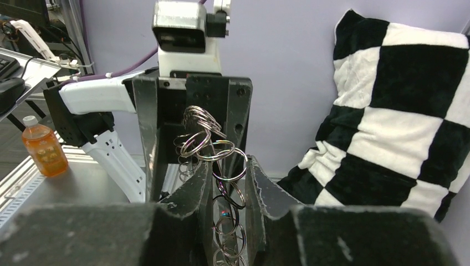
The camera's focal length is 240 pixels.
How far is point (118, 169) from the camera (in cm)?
51.0
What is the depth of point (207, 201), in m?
0.08
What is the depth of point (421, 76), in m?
0.51
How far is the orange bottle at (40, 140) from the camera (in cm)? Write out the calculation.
True size: about 20.0 cm
Edge pixels: (28, 116), (57, 174)
Size in the image = sqrt((57 - 28)^2 + (174 - 116)^2) = 65 px
Distance = focal length * true size / size in the image = 240 * 20.0 / 65 = 73.8 cm
